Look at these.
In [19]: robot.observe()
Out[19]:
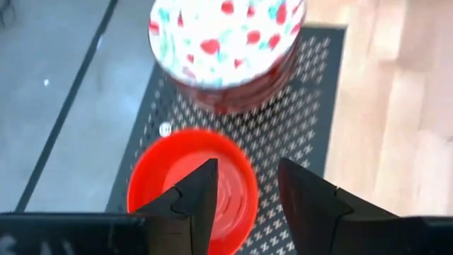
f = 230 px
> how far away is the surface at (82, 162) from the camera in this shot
0.56 m
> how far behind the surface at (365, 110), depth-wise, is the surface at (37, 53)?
0.46 m
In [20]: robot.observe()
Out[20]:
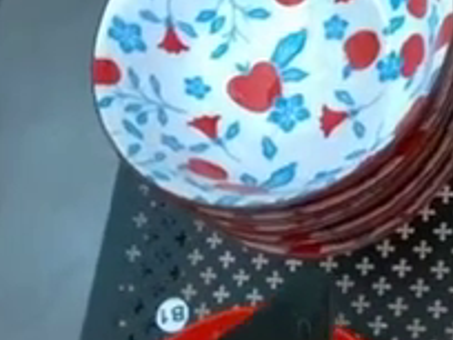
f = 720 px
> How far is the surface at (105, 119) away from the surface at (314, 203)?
0.07 m
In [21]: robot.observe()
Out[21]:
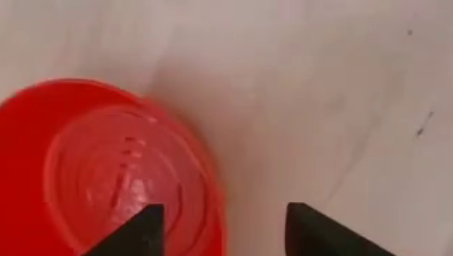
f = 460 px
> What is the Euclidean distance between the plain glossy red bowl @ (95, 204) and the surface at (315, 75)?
0.12 m
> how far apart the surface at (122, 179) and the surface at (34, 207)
0.04 m
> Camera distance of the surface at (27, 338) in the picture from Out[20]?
1.66 m
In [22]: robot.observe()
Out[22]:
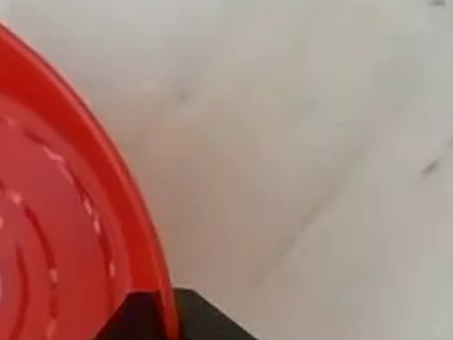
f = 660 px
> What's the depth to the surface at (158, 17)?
0.16 m
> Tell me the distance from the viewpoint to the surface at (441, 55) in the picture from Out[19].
0.40 m
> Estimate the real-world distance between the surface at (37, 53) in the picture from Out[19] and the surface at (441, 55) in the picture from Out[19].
1.20 m
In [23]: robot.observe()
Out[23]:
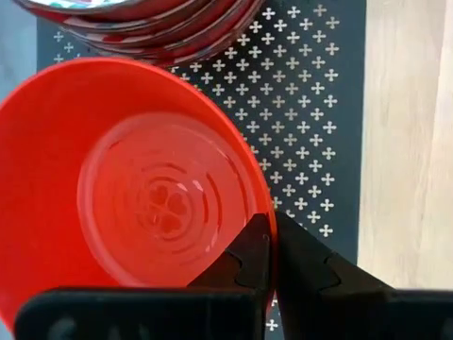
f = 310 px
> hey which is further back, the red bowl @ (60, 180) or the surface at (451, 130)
the surface at (451, 130)
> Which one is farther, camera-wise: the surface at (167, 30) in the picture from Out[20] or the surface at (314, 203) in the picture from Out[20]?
the surface at (167, 30) in the picture from Out[20]
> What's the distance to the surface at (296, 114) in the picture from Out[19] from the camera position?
0.25 m
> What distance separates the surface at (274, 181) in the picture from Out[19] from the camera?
0.24 m
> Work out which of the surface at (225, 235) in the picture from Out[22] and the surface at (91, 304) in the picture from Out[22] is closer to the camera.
the surface at (91, 304) in the picture from Out[22]
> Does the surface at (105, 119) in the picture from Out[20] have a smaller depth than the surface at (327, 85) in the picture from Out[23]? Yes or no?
no
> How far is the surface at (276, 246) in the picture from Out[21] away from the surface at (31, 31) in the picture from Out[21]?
0.16 m
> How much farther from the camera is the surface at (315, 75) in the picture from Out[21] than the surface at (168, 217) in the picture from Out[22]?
0.03 m
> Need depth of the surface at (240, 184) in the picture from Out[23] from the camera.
0.13 m
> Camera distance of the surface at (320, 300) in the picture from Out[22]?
0.17 m
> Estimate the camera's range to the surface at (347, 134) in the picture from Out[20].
0.24 m
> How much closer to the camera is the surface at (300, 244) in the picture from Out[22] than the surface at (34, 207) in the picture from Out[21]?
0.03 m
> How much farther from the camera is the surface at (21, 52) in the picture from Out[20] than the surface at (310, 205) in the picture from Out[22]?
1.83 m
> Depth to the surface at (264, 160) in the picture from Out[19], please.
0.25 m
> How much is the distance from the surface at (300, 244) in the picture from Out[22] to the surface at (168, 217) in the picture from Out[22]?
0.03 m
